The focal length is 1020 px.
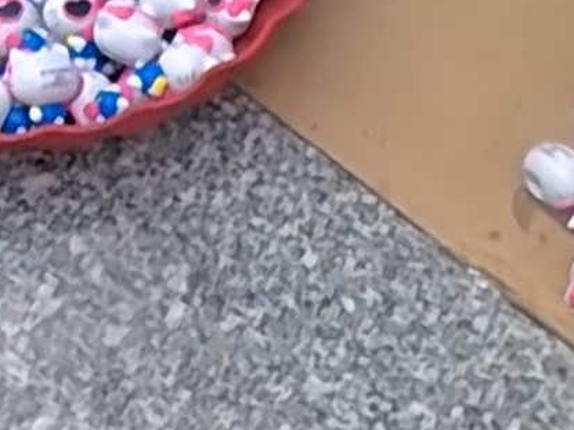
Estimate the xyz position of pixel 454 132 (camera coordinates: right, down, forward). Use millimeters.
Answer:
(68, -34, 413)

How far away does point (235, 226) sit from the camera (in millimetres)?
402

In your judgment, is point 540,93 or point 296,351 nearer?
point 296,351

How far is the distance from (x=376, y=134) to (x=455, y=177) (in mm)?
37

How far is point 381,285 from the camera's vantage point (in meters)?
0.390

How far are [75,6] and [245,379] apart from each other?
0.522ft

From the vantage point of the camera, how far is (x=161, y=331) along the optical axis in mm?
381

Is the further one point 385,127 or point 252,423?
point 385,127

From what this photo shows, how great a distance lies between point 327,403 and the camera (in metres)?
0.369

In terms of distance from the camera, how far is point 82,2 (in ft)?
1.311

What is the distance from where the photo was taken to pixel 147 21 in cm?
39.9

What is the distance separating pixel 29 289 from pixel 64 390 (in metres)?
0.044

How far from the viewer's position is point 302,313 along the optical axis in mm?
386

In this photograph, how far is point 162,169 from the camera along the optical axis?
0.416 m

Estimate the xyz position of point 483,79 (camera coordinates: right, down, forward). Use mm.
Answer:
(82, -57, 425)

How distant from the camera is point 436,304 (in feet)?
1.266

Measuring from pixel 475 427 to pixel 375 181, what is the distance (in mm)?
104

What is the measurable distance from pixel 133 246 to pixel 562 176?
0.544ft

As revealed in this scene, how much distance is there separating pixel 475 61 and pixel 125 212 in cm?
15.9

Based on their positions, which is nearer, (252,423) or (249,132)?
(252,423)

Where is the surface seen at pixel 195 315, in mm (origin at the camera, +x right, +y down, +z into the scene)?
(-34, 38, 384)
